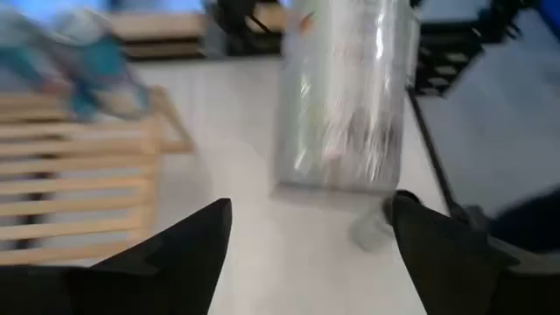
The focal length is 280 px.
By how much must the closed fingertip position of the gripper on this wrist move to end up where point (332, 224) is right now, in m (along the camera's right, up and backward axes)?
(0.078, -0.092, -0.383)

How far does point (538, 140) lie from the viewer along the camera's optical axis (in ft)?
5.142

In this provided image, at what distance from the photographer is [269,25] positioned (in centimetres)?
67.7

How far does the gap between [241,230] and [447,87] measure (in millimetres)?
707

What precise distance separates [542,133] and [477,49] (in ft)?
4.436

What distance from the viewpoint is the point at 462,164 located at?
1482mm

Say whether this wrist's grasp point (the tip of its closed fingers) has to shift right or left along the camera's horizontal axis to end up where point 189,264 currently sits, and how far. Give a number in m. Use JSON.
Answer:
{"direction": "left", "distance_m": 0.033}

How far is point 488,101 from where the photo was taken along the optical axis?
1.673 metres

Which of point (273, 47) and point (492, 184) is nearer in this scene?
point (273, 47)

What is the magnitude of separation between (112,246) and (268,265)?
0.774 feet

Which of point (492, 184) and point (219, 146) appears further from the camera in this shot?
point (492, 184)

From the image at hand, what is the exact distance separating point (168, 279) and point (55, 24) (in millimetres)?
319

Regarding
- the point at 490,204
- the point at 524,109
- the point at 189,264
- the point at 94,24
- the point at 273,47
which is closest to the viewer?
the point at 189,264

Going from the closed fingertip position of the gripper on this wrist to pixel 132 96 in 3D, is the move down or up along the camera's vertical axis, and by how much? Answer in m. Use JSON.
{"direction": "up", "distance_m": 0.097}

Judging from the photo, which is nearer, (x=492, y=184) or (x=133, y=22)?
(x=133, y=22)

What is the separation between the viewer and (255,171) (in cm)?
53.2

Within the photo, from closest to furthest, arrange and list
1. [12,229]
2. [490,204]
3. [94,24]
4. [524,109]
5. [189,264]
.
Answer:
[189,264] < [94,24] < [12,229] < [490,204] < [524,109]

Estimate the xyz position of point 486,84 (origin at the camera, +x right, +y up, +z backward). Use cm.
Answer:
(125.7, 47.2, -173.1)

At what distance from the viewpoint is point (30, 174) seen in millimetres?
360

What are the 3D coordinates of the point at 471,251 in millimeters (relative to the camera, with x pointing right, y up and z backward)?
(44, -21, -65)

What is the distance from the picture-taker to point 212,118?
1.900 feet

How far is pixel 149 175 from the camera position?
1.130 ft

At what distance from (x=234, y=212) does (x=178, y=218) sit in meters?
0.095

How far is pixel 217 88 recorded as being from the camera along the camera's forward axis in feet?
2.008

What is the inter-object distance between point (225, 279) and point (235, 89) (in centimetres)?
37.9

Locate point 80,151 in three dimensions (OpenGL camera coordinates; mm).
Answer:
(-258, 12, -358)

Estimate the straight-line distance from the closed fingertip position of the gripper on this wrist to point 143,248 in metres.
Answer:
0.061
